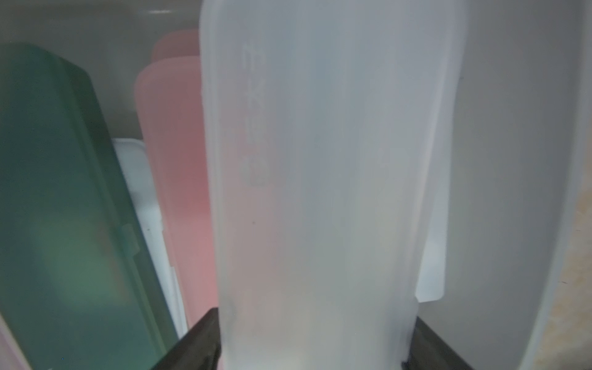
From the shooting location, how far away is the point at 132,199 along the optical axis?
5.23 inches

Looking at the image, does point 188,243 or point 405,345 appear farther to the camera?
point 188,243

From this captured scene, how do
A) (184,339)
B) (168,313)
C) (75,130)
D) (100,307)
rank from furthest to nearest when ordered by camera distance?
(168,313), (100,307), (75,130), (184,339)

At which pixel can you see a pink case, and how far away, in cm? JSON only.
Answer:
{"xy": [179, 160], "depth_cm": 13.5}

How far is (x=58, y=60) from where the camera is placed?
108 millimetres

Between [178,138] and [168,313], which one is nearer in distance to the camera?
[178,138]

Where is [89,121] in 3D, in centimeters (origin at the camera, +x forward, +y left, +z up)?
(11.7, 12.0, 3.8)

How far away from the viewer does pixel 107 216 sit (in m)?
0.123

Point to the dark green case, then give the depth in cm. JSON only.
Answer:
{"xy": [64, 192], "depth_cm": 11.4}

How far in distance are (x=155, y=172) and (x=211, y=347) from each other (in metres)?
0.105

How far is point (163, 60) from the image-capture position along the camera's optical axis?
128 mm

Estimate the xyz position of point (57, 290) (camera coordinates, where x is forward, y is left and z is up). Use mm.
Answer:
(122, 145, -54)

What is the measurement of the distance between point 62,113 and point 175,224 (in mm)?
78

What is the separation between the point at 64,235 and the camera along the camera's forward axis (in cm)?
11.8

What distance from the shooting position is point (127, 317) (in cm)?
13.5

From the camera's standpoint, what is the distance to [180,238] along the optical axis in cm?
14.3

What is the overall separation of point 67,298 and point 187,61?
153mm

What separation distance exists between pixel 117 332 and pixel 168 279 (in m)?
0.039

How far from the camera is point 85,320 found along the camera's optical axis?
12.9cm
